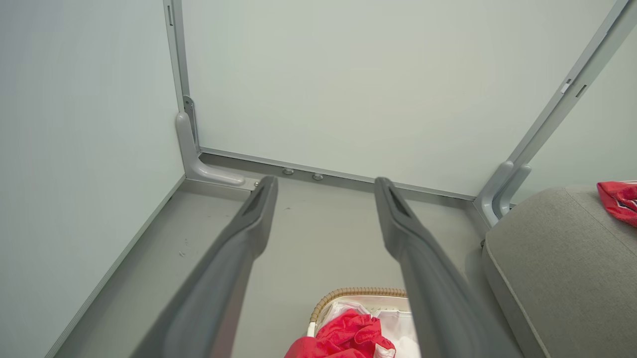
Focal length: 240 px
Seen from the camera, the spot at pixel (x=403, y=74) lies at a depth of 61.3 cm.
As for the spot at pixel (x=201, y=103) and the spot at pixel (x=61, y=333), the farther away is the spot at pixel (x=201, y=103).
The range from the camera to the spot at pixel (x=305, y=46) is 58.2 cm.
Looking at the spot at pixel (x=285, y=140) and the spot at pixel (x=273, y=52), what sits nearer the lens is the spot at pixel (x=273, y=52).
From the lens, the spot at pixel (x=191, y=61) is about 61.1 cm away.
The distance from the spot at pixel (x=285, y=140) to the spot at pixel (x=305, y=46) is 26.5 cm.
